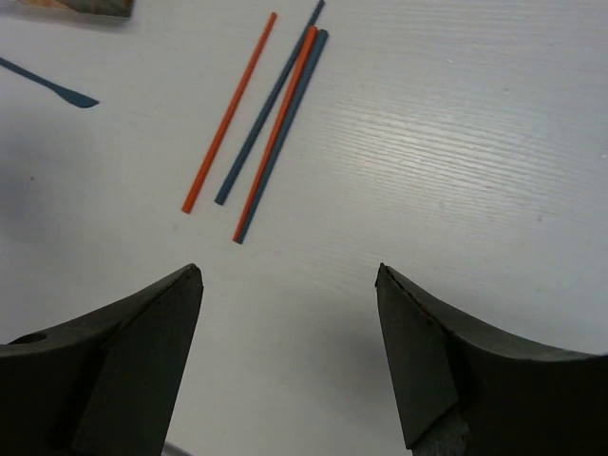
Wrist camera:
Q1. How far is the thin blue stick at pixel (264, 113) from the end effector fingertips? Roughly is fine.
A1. 8 in

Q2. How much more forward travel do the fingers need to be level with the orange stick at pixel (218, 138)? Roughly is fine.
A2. 7 in

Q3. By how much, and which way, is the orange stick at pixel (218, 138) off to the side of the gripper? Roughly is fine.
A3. left by 3 in

